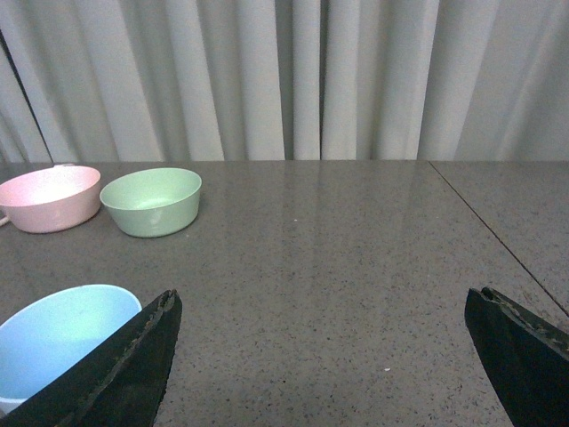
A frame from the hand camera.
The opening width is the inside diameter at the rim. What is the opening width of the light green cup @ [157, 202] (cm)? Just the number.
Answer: 11.5
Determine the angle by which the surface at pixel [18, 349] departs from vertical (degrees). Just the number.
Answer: 14
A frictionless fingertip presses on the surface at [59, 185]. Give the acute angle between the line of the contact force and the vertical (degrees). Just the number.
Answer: 60
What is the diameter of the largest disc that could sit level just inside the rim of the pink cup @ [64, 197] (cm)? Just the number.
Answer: 10.7
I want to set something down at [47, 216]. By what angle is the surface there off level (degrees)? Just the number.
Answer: 77
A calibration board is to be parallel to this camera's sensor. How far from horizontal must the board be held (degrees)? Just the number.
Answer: 61
